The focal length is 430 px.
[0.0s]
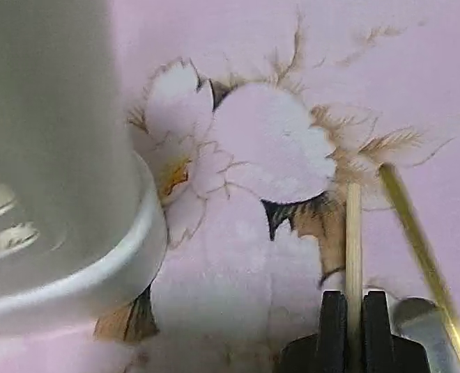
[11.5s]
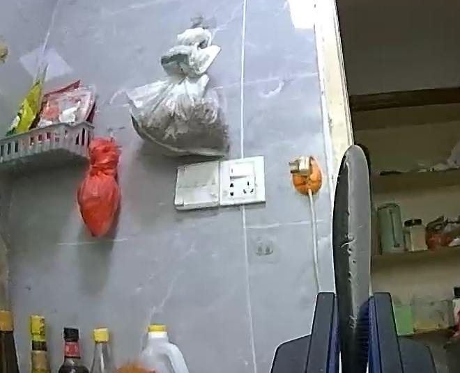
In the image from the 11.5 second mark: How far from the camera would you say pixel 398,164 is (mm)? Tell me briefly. Close to 2063 mm.
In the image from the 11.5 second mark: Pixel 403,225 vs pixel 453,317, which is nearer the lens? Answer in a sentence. Pixel 453,317 is closest.
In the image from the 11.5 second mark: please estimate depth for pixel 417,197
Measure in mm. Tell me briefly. Maybe 2004 mm.
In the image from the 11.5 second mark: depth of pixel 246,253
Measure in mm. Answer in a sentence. It's 749 mm away.
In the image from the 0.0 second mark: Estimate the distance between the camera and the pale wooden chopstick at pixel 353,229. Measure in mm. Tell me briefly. Estimated at 140 mm.
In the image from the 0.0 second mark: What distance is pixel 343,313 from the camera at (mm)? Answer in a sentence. It's roughly 106 mm from the lens.
